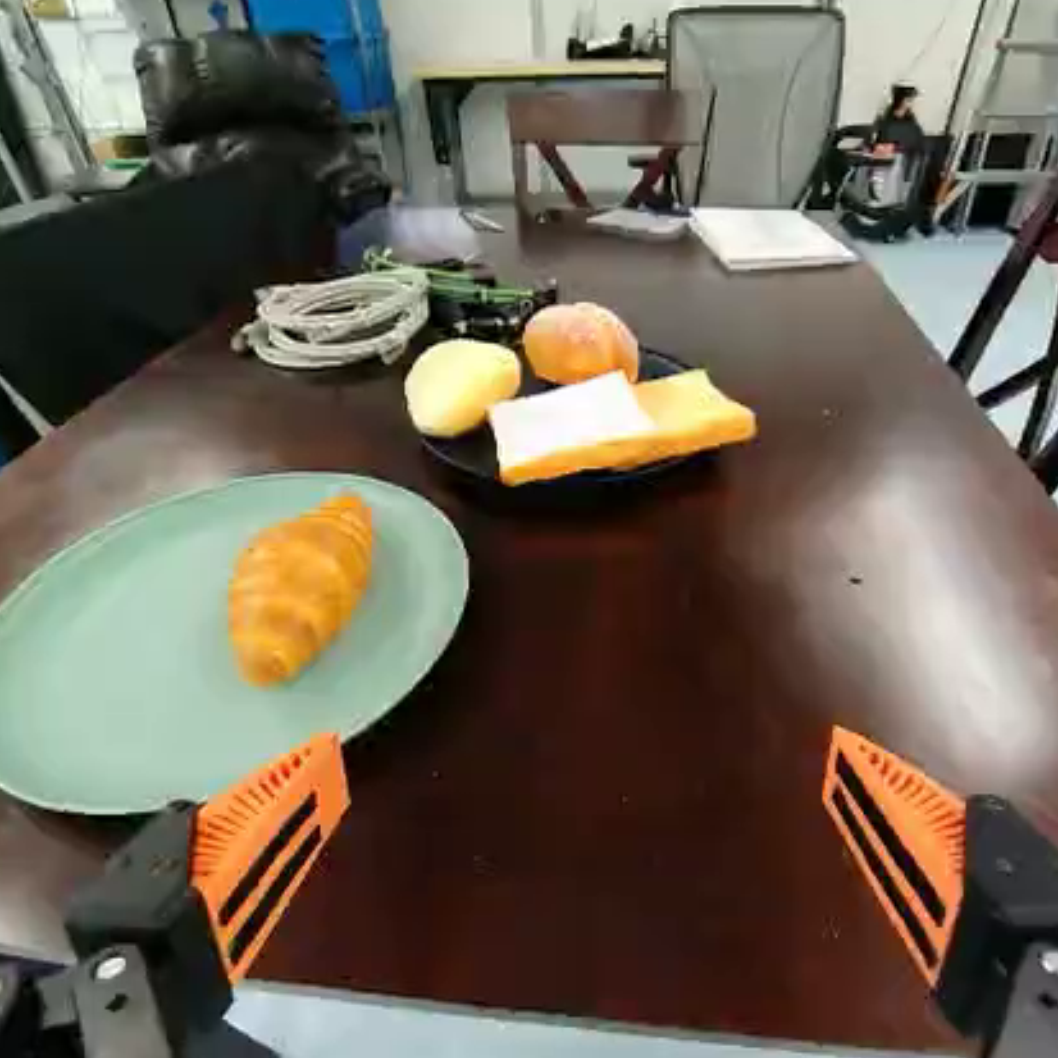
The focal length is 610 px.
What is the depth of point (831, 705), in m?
0.30
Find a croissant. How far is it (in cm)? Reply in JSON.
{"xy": [303, 569], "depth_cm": 31.6}
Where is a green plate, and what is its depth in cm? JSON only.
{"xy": [108, 703], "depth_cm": 30.4}
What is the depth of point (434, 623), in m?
0.33
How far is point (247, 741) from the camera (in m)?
0.28
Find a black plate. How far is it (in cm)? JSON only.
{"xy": [467, 454], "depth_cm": 46.6}
